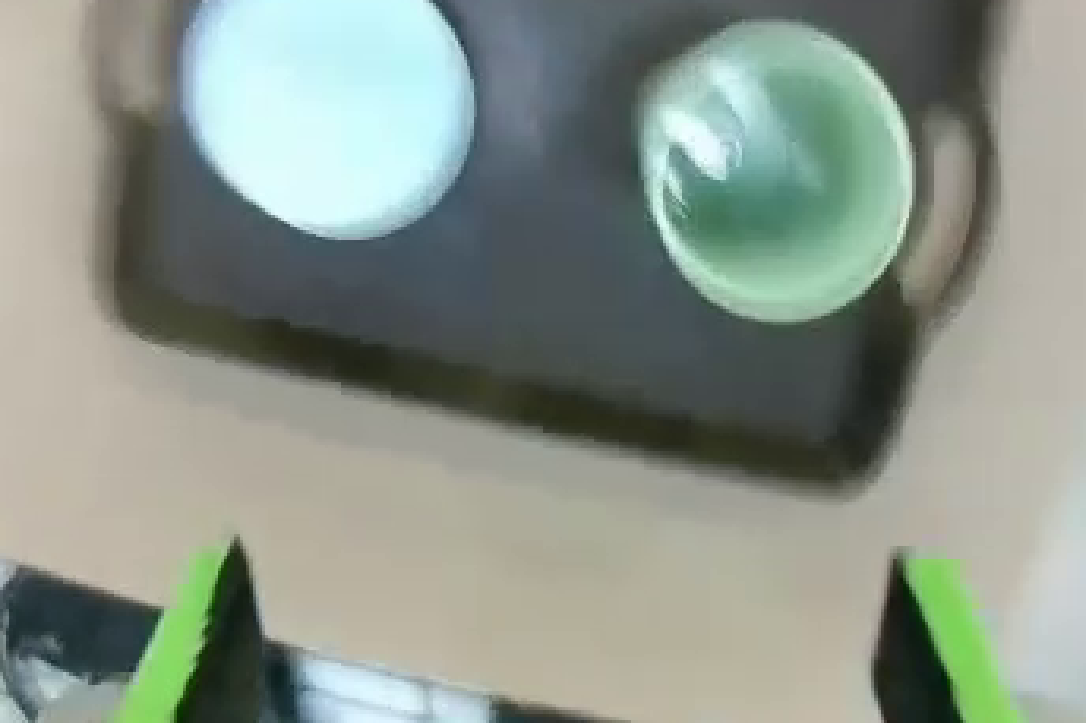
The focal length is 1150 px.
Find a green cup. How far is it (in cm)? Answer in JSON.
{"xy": [819, 178], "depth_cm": 40.8}
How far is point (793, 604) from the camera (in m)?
0.578
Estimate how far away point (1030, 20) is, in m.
0.518
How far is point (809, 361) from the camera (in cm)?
54.7
